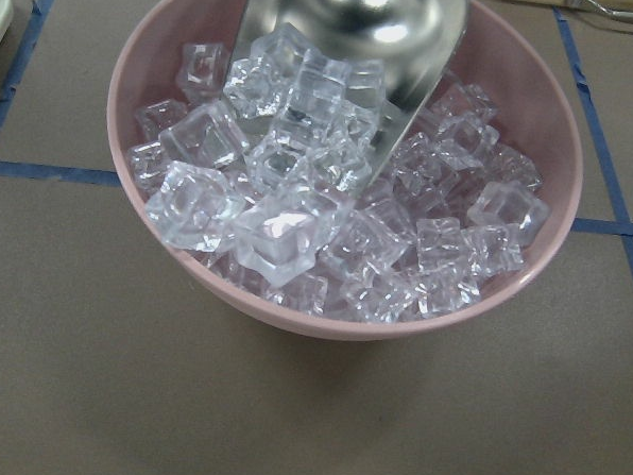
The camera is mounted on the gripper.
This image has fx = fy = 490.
<question>Tell me the depth offset from the point at (127, 146) to the point at (522, 434). [meters]</question>
<answer>0.056 metres.</answer>
<question>Tell me the depth offset from the point at (278, 314) to the point at (516, 336). [meters]</question>
<answer>0.112 metres.</answer>
<question>Check whether the distance from the camera to the point at (476, 28) is below 0.1 metres.</question>
<answer>No.</answer>
<question>Give the depth of the point at (63, 321) relative to the camera. [meters]</question>
<answer>0.249 metres.</answer>
<question>The point at (125, 366) — depth, in meters?</question>
<answer>0.244 metres.</answer>
<question>Estimate, in the real 3D scene, the distance from the point at (516, 336) to the point at (63, 321). [meters]</question>
<answer>0.243 metres.</answer>
